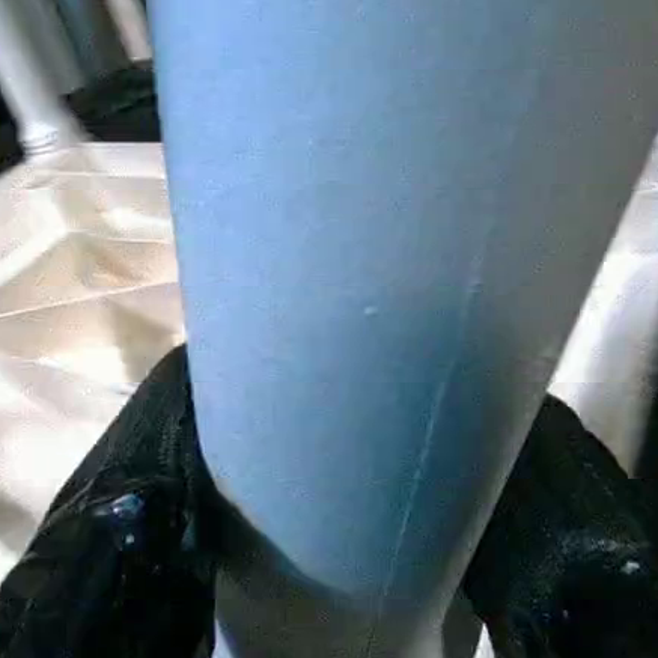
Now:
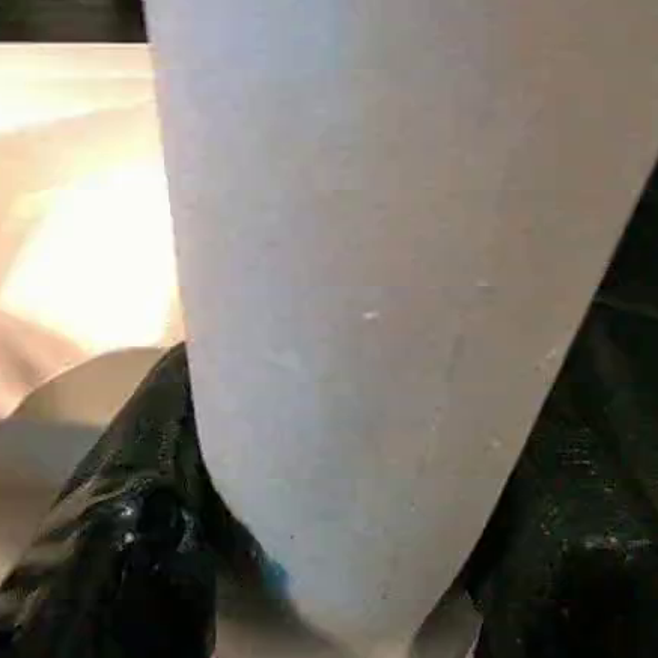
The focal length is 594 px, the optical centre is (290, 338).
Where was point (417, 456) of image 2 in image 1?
moved
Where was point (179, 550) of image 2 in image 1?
on the gripper
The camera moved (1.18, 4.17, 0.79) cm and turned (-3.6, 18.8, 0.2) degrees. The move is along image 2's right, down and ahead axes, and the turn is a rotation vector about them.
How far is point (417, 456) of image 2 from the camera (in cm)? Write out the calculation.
Same point in image 1: it moved, so can't triangulate
Depth by eye ≈ 6.1 cm
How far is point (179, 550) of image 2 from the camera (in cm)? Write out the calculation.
Same point in image 1: it moves with the camera, so can't triangulate
Depth by eye ≈ 7.3 cm
